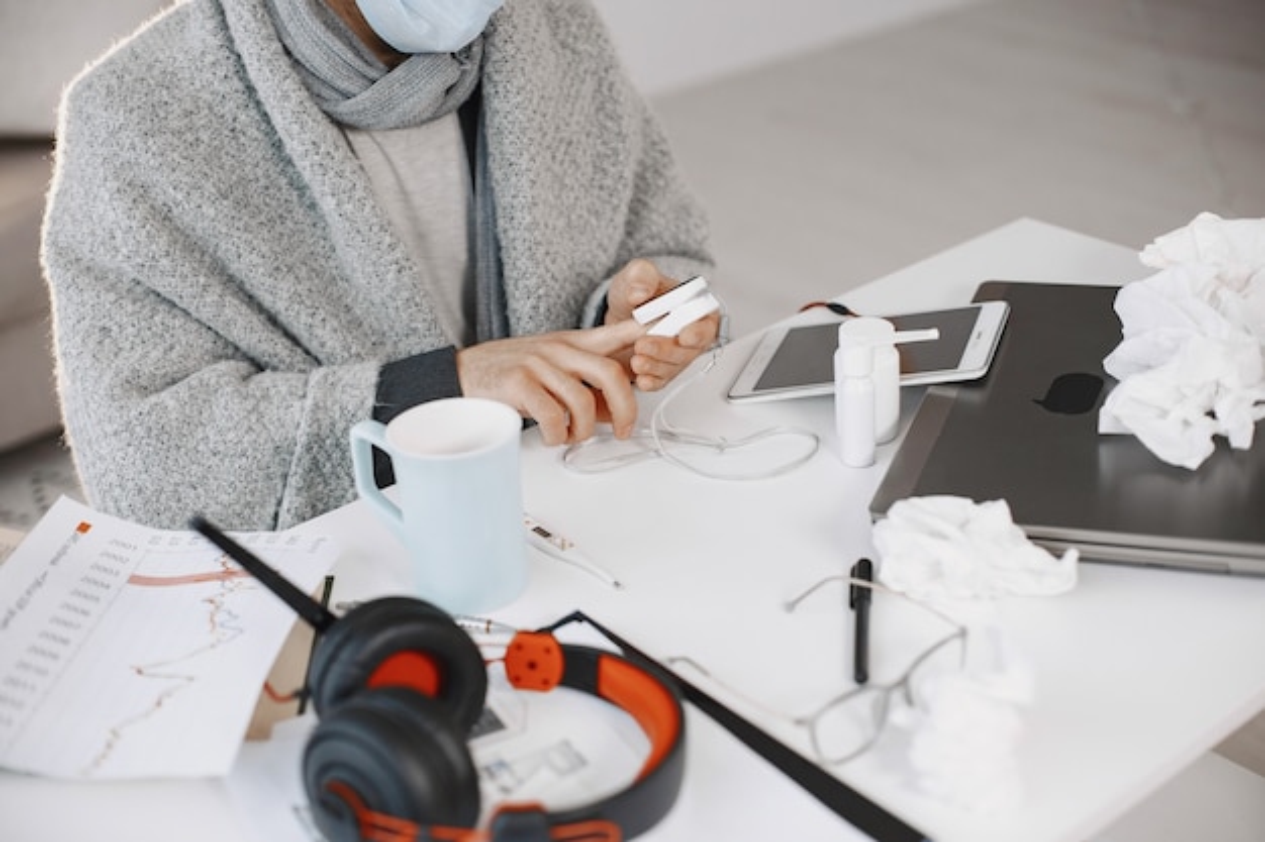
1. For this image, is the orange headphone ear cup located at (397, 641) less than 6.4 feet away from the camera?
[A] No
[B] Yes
[B]
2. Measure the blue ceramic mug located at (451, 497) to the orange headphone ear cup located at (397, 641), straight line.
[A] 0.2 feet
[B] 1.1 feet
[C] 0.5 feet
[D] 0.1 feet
[C]
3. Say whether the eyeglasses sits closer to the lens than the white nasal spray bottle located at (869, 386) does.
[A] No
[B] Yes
[B]
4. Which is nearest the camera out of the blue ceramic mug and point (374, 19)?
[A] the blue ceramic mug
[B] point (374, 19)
[A]
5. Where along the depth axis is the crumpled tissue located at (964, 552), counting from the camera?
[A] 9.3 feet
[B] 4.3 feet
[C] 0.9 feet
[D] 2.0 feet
[B]
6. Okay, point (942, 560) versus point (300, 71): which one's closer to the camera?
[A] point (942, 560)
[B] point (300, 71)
[A]
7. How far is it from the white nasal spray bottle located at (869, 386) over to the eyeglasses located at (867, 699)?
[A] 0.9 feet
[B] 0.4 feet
[A]
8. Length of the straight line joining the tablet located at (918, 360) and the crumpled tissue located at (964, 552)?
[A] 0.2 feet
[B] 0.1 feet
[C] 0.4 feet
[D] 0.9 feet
[D]
